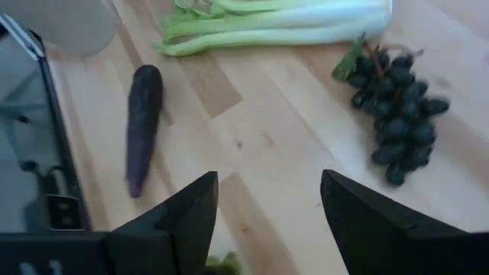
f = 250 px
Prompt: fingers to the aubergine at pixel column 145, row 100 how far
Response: 24.4 cm

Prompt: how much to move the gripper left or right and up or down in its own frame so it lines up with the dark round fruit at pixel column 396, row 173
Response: Right: 12.6 cm, down: 5.5 cm

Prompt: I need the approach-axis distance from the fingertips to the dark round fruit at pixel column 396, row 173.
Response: 10.7 cm

